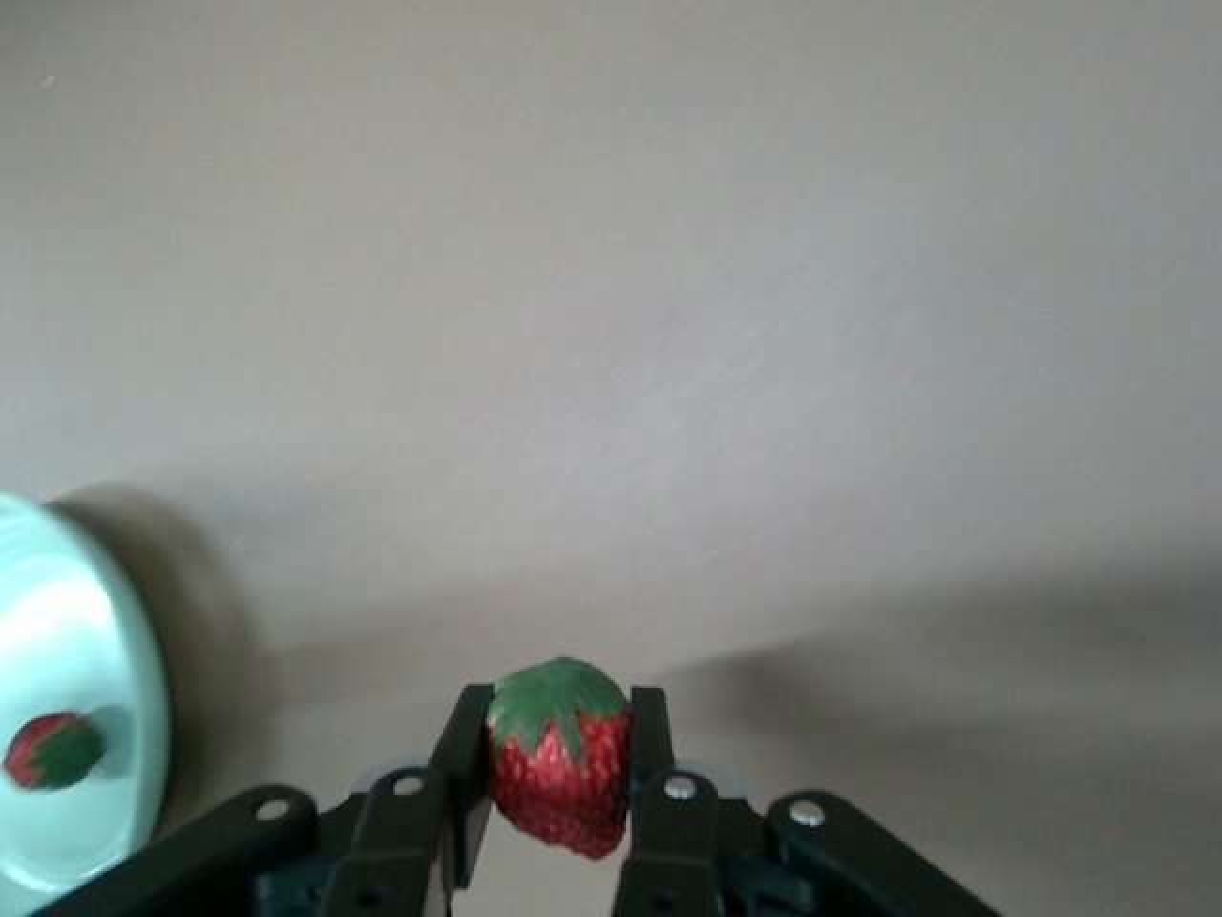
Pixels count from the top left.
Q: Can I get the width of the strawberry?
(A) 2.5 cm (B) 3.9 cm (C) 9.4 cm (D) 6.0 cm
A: A
